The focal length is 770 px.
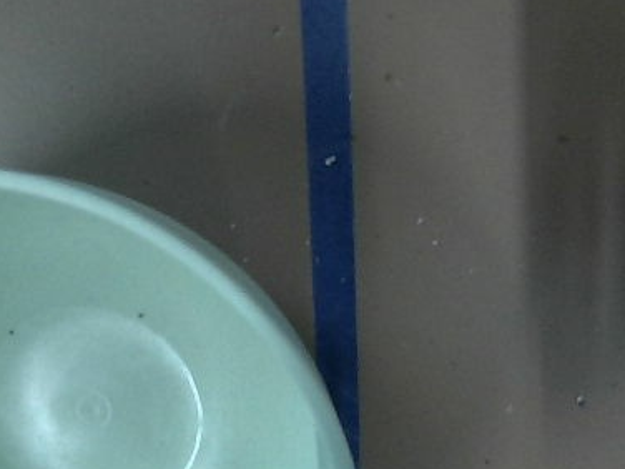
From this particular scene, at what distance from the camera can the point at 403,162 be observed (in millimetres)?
170

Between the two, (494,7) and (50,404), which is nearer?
(494,7)

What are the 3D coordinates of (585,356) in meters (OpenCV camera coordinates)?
(0.063, 0.028, 0.177)

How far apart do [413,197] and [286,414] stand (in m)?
0.056

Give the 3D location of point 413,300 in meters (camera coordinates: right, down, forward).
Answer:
(0.023, 0.015, 0.177)

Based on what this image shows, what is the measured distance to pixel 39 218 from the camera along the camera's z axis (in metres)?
0.159

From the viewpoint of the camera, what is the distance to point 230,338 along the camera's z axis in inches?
6.77

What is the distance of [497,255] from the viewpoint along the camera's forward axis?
0.568 ft

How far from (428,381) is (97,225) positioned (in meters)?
0.083

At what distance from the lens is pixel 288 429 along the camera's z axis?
0.171 metres

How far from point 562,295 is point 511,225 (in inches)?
0.79

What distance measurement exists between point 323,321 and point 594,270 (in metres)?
0.062

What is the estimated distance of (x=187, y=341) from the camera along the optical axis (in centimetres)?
17.8

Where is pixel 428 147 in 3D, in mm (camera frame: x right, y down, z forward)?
(25, -19, 169)

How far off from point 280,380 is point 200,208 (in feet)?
0.140

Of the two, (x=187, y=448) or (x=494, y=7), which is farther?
(x=187, y=448)

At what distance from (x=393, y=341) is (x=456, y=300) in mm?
18

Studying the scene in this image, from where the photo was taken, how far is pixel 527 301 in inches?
6.89

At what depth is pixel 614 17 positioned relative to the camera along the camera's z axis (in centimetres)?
16.0

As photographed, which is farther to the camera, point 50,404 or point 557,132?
point 50,404

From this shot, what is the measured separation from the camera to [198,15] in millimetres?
167
